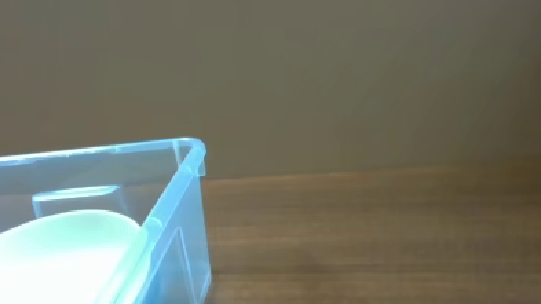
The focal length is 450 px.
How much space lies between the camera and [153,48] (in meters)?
0.599

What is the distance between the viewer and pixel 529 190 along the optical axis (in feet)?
1.613

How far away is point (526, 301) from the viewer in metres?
0.335

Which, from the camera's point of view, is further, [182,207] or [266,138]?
[266,138]

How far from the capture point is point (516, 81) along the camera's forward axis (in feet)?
1.797

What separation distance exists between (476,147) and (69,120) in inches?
22.45

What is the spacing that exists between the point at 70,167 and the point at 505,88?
50.5 cm

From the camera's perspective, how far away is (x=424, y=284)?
37.3 cm

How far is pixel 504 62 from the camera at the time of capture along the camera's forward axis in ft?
1.778

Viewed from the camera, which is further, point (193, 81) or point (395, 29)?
point (193, 81)

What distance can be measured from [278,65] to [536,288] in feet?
1.254

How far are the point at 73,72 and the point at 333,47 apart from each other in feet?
1.166

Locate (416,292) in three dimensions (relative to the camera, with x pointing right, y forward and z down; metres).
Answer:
(0.123, 0.365, 0.118)

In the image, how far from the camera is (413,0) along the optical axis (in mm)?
532

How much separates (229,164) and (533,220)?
389 mm

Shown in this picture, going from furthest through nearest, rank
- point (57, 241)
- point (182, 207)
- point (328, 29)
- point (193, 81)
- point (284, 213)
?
point (193, 81)
point (328, 29)
point (284, 213)
point (57, 241)
point (182, 207)

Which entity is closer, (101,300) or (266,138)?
(101,300)

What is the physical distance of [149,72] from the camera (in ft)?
2.008

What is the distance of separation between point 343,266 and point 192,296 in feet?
0.469

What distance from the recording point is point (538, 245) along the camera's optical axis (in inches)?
15.64

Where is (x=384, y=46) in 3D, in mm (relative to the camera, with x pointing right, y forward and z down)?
(141, 556, -129)

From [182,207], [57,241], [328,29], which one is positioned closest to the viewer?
[182,207]

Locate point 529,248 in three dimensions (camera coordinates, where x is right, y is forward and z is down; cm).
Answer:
(23.7, 39.5, 8.8)
